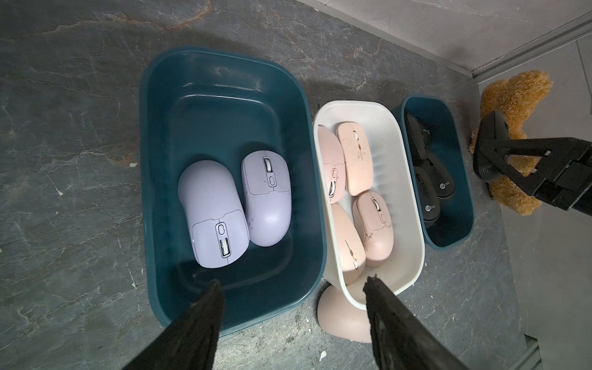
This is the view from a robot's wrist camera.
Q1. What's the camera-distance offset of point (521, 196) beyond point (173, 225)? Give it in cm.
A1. About 25.7 cm.

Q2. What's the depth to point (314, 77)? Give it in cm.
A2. About 34.3 cm.

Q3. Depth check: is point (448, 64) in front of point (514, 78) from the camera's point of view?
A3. No.

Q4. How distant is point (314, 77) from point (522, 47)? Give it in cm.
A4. About 65.0 cm.

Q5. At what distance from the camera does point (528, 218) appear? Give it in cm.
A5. About 56.6 cm.

